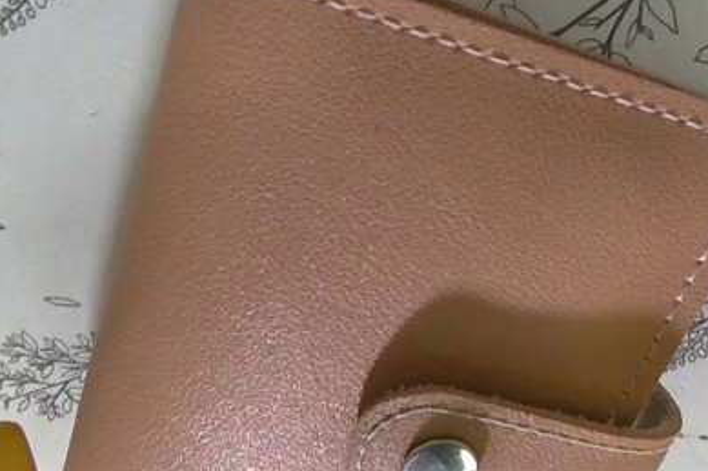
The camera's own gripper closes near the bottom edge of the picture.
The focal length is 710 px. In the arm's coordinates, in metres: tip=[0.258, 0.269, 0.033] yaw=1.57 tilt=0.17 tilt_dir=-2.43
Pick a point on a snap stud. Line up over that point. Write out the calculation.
Snap stud: at (441, 470)
Where the gripper would land: (389, 455)
Gap right in the picture: about 0.007 m
Gap up in the picture: about -0.001 m
Picture right, in the arm's axes = (cos(yaw), sin(yaw)) = (cos(1.57), sin(1.57)) = (0.001, 1.000)
Picture up, in the arm's axes = (-sin(yaw), cos(yaw)) = (-1.000, 0.001)
Move = gap right * picture right + gap up * picture up = 0.007 * (0.001, 1.000) + (-0.001) * (-1.000, 0.001) = (0.001, 0.007) m
Goal = tip + move = (0.258, 0.269) + (0.001, 0.007) = (0.259, 0.276) m
Distance to move = sqrt(0.001^2 + 0.007^2) = 0.007 m
Lined up already (within 0.02 m)? 0.007 < 0.02, so yes
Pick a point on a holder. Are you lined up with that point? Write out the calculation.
Holder: at (412, 295)
Where the gripper would land: (389, 455)
Gap right in the picture: about 0.003 m
Gap up in the picture: about 0.023 m
Picture right, in the arm's axes = (cos(yaw), sin(yaw)) = (cos(1.57), sin(1.57)) = (0.001, 1.000)
Picture up, in the arm's axes = (-sin(yaw), cos(yaw)) = (-1.000, 0.001)
Move = gap right * picture right + gap up * picture up = 0.003 * (0.001, 1.000) + 0.023 * (-1.000, 0.001) = (-0.023, 0.003) m
Goal = tip + move = (0.258, 0.269) + (-0.023, 0.003) = (0.235, 0.272) m
Distance to move = sqrt((-0.023)^2 + 0.003^2) = 0.023 m
Lined up (within 0.02 m)? 0.023 >= 0.02, so no
